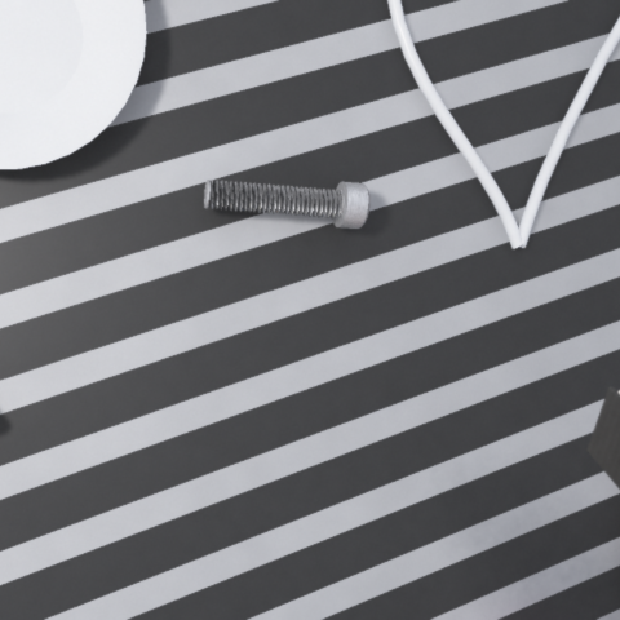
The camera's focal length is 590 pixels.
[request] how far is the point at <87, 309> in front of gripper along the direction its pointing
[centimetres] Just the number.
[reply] 20.7
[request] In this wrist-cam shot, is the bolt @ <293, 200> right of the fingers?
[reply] Yes.
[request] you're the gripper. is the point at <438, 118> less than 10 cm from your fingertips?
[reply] No.
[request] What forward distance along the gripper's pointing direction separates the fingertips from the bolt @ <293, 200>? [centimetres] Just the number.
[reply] 23.0
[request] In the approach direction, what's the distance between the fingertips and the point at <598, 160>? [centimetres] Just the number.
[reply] 28.5
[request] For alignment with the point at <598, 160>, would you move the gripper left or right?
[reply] right
